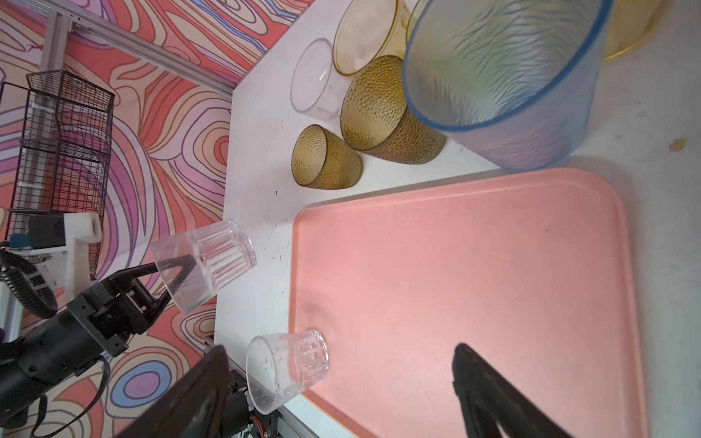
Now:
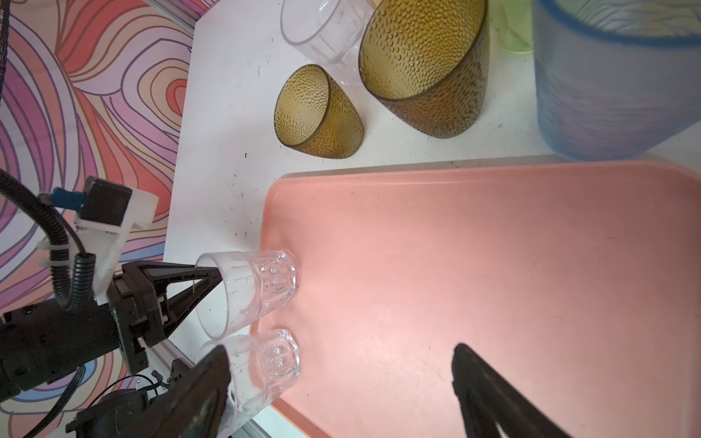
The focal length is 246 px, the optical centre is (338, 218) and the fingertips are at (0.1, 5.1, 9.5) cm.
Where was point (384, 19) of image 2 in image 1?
[356, 92]
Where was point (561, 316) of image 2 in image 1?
[519, 297]
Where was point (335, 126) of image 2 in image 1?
[335, 167]
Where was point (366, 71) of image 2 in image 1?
[346, 130]
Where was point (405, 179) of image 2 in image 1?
[395, 200]
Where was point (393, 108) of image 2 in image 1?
[369, 153]
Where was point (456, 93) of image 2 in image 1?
[407, 138]
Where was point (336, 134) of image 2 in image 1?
[337, 172]
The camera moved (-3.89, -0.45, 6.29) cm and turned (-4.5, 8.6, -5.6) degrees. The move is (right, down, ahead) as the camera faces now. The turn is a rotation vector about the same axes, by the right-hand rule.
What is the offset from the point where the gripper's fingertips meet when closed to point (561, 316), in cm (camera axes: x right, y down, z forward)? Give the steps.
Same point in image 1: (519, 297)
Lens distortion: small
Corrected for the turn = (519, 297) rotated by (4.5, -8.6, 5.6) degrees = (458, 284)
Parallax in x = 458 - 561 = -103 px
Pixels from centre = 458 - 338 = 120 px
Depth = (focal length * move right - pixels from centre * move ahead) / parallax = (246 * (-3.89) - 120 * 6.29) / (-103) = (-956.94 - 754.8) / (-103) = -1711.74 / (-103) = 16.6 cm
Right of the camera: about 15.1 cm
Down from the camera: about 6.2 cm
From the fingertips = (right, down, depth) - fingertips = (15.1, 6.2, 16.6) - (0.1, 5.1, 9.5) = (15.0, 1.1, 7.1) cm
Would the fingertips close on that exact spot? no
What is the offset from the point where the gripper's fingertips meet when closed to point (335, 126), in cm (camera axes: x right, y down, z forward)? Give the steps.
Same point in image 1: (335, 167)
Lens distortion: small
Corrected for the turn = (335, 167) rotated by (4.5, -8.6, 5.6) degrees = (303, 144)
Parallax in x = 303 - 335 = -32 px
Pixels from centre = 303 - 338 = -35 px
Depth = (focal length * move right - pixels from centre * move ahead) / parallax = (246 * (-3.89) - (-35) * 6.29) / (-32) = (-956.94 - (-220.15)) / (-32) = -736.79 / (-32) = 23.0 cm
Right of the camera: about -0.3 cm
Down from the camera: about -8.0 cm
From the fingertips = (right, down, depth) - fingertips = (-0.3, -8.0, 23.0) - (0.1, 5.1, 9.5) = (-0.4, -13.1, 13.5) cm
Would the fingertips close on that exact spot? no
